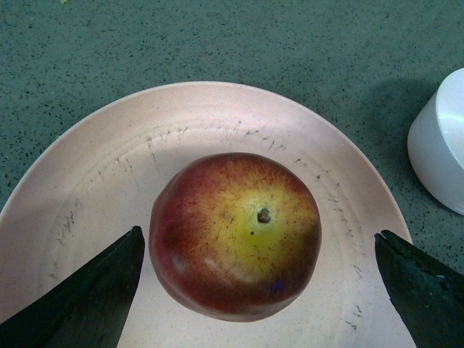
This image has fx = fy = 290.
Prompt: Imagine wiping the image blank with a sideways stroke beginning at the left border. Does the plate at (94, 185) vanish ahead of the centre point?
Response: yes

Prompt: Suppose a fan blew on the bowl at (436, 137) from the side that faces away from the centre of the picture. Which way would it get pushed, right or left?
Response: left

